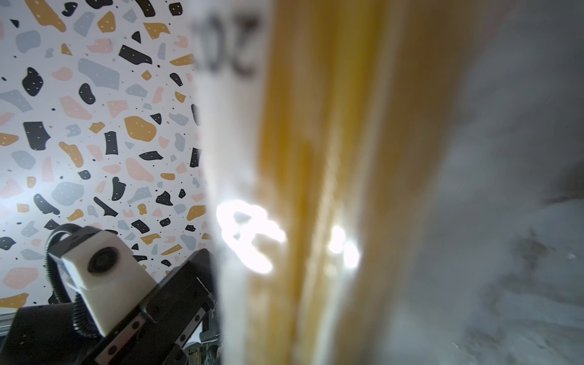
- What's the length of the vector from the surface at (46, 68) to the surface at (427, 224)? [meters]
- ~0.691 m
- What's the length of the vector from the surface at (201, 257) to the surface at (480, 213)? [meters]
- ~0.258 m
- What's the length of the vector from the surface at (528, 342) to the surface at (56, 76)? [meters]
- ~0.748 m
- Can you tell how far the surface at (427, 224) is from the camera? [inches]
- ~7.5 in
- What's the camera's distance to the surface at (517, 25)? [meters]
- ~0.147 m
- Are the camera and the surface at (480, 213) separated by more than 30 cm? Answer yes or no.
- no
